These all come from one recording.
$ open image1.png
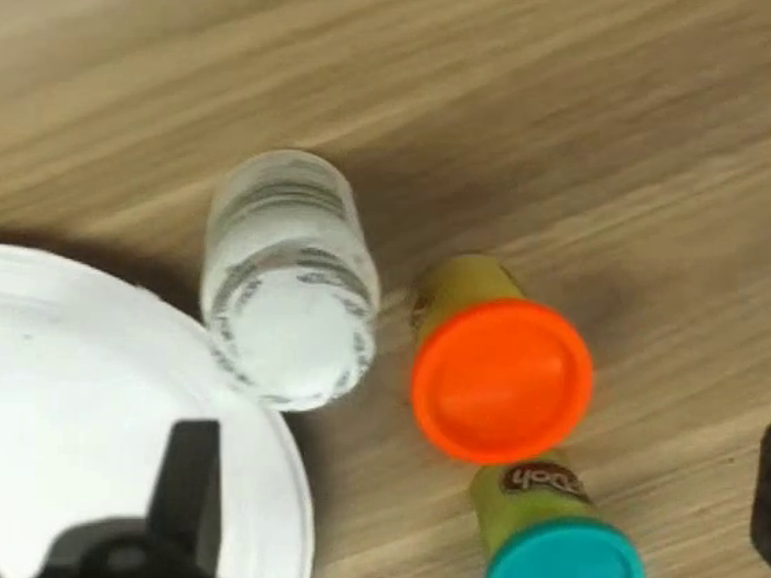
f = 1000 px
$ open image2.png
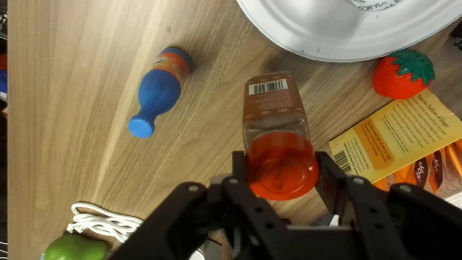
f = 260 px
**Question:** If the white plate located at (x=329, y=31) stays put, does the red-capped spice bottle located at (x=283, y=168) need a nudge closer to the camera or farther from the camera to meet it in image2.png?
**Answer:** farther

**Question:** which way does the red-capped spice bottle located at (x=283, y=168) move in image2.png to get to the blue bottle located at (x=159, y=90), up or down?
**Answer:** up

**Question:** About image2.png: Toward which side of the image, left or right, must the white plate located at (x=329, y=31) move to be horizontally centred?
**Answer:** left

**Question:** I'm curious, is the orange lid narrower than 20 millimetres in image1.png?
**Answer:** no

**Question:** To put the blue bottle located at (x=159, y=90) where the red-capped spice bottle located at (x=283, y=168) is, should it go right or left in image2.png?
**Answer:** right

